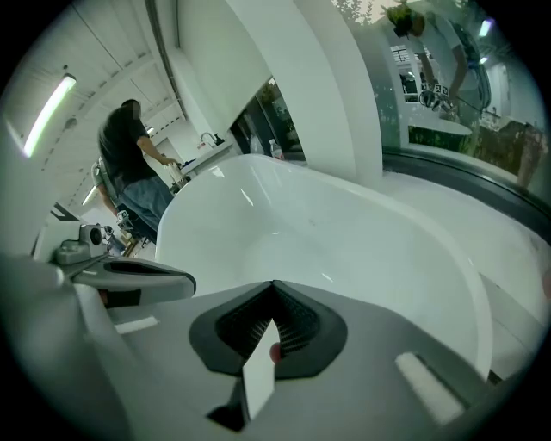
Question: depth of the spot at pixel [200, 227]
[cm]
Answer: 77 cm

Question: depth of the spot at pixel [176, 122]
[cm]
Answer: 365 cm

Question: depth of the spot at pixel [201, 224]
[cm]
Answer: 78 cm

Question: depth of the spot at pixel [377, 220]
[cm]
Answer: 24 cm

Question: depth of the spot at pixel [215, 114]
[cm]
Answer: 143 cm

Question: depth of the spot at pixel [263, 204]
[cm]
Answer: 86 cm

